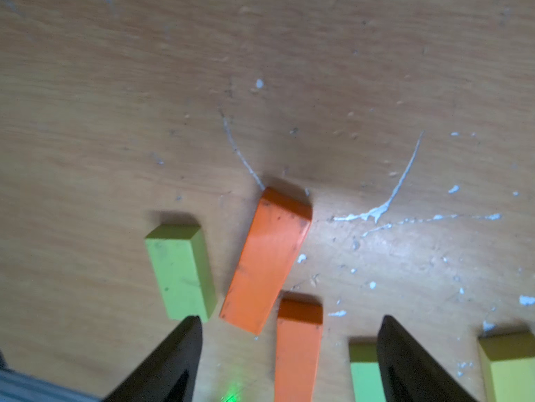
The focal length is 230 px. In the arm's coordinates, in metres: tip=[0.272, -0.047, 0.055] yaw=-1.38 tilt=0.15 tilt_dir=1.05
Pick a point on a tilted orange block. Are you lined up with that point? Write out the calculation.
Tilted orange block: pixel (268, 260)
Going straight down, the gripper lands at: (291, 267)
Error right in the image ≈ -0.013 m
Error up in the image ≈ 0.003 m
Image right, in the arm's axes = (cos(yaw), sin(yaw)) = (cos(-1.38), sin(-1.38)) = (0.190, -0.982)
Image up, in the arm's axes = (-sin(yaw), cos(yaw)) = (0.982, 0.190)
Move = error right · image right + error up · image up = -0.013 · (0.190, -0.982) + 0.003 · (0.982, 0.190) = (0.000, 0.013) m
New position = tip + move = (0.272, -0.047) + (0.000, 0.013) = (0.272, -0.034) m
Distance to move = √(0.000² + 0.013²) = 0.013 m
Lined up (within 0.02 m)? 0.013 < 0.02, so yes
